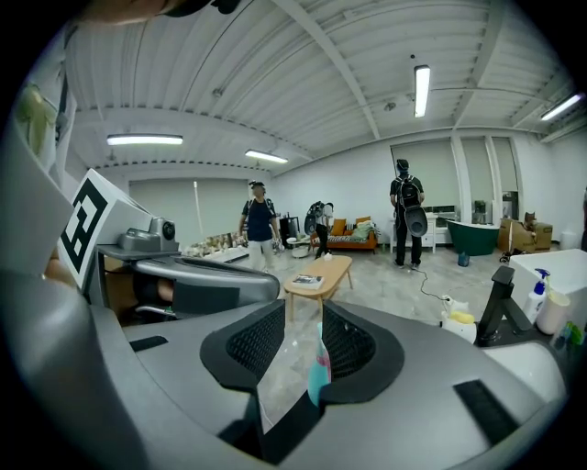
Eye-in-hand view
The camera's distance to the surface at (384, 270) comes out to 201 centimetres.
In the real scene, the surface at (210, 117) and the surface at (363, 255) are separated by 381 centimetres, point to point.
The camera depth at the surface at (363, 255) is 281 centimetres.
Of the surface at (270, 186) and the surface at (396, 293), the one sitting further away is the surface at (270, 186).
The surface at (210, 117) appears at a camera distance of 156 centimetres.
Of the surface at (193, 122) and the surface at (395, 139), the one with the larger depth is the surface at (395, 139).
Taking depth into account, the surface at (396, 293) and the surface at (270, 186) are 469 centimetres apart.
